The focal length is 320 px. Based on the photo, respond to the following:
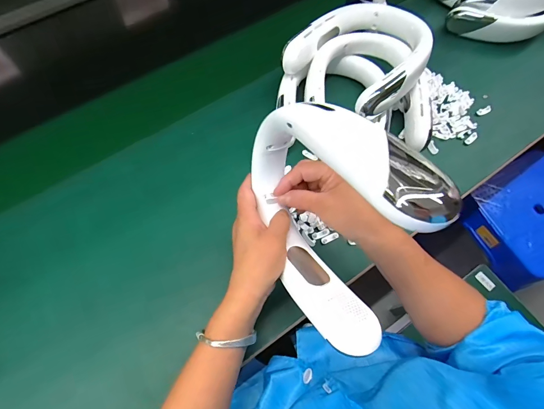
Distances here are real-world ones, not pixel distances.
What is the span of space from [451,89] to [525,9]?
271 mm

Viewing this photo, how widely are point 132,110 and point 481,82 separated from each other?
29.38 inches

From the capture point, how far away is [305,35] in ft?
1.69

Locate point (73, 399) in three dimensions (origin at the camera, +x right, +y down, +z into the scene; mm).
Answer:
(-252, 247, 394)

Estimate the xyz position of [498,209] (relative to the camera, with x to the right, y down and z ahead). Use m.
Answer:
(0.602, 0.015, 0.857)

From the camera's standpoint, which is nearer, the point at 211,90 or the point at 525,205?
the point at 211,90

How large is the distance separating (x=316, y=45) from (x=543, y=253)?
789mm

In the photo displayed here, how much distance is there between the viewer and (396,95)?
0.47m

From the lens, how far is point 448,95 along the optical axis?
1.929 feet

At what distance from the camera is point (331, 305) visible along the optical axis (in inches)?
12.08

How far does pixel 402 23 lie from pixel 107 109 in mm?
554

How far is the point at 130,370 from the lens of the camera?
409mm

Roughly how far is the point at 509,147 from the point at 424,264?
1.358 feet

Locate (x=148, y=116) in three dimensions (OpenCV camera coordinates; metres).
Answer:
(-0.256, -0.182, 0.657)

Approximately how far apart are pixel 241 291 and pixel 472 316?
25.7 centimetres

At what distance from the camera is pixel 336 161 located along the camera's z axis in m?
0.21

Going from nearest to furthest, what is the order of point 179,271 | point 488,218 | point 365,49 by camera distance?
point 179,271 < point 365,49 < point 488,218

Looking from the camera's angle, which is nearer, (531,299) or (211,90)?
(211,90)

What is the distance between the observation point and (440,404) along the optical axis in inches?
10.12

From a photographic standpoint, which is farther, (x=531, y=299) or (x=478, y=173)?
(x=531, y=299)

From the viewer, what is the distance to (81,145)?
0.60 m

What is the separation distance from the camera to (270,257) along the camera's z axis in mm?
320

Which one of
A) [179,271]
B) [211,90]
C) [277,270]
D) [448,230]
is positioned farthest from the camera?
[448,230]
